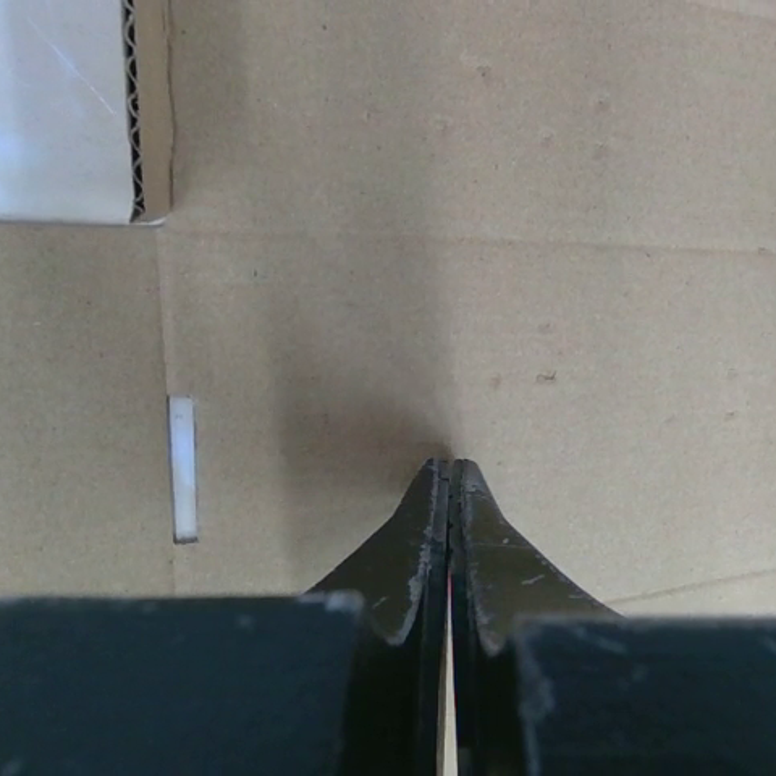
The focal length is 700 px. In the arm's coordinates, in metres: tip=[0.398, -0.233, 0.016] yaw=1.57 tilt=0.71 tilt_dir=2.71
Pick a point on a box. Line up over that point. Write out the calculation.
Box: at (511, 257)
Going straight down, the gripper lands at: (443, 472)
Gap right in the picture ~ 0.015 m
Gap up in the picture ~ 0.046 m
Picture right, in the arm's axes = (cos(yaw), sin(yaw)) = (cos(1.57), sin(1.57)) = (0.001, 1.000)
Picture up, in the arm's axes = (-sin(yaw), cos(yaw)) = (-1.000, 0.001)
Move = gap right * picture right + gap up * picture up = 0.015 * (0.001, 1.000) + 0.046 * (-1.000, 0.001) = (-0.046, 0.015) m
Goal = tip + move = (0.398, -0.233) + (-0.046, 0.015) = (0.352, -0.218) m
Distance to move = sqrt((-0.046)**2 + 0.015**2) = 0.048 m
Already lined up (within 0.02 m)? 0.048 >= 0.02, so no
